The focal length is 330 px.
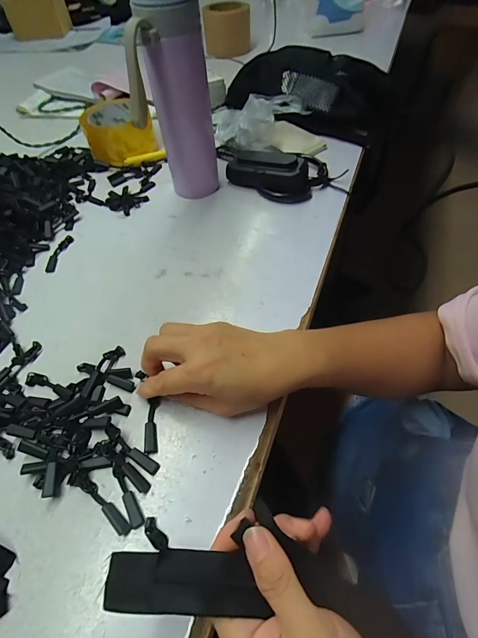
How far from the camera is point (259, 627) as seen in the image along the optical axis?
164 millimetres

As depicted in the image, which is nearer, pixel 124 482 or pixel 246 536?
pixel 246 536

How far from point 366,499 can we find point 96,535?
298 millimetres

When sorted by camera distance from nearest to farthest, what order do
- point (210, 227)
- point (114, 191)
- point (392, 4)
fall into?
point (210, 227)
point (114, 191)
point (392, 4)

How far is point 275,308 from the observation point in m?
0.339

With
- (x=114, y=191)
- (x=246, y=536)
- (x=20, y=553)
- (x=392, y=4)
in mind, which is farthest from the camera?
(x=392, y=4)

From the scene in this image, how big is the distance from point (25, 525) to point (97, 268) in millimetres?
255

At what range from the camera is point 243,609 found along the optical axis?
169 millimetres

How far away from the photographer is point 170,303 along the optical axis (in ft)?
1.139

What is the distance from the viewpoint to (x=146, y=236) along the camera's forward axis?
408 millimetres

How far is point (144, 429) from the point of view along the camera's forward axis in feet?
0.878

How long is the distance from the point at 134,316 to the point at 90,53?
84.6cm

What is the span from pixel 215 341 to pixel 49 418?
0.156m

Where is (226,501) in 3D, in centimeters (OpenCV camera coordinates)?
(-0.9, 13.2, 23.8)

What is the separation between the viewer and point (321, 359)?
0.837 ft

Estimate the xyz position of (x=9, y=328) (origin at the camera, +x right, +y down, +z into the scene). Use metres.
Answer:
(-0.231, 0.009, 0.331)

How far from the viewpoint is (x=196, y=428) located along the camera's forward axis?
27.0 cm

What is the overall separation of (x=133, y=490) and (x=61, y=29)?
3.973ft

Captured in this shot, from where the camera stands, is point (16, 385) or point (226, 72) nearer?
point (16, 385)

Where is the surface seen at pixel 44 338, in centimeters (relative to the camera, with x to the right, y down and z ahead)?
(-19.4, 2.0, 32.9)

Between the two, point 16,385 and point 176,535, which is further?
point 16,385

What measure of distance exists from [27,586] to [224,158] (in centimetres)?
51.8

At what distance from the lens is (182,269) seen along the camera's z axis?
0.375 m
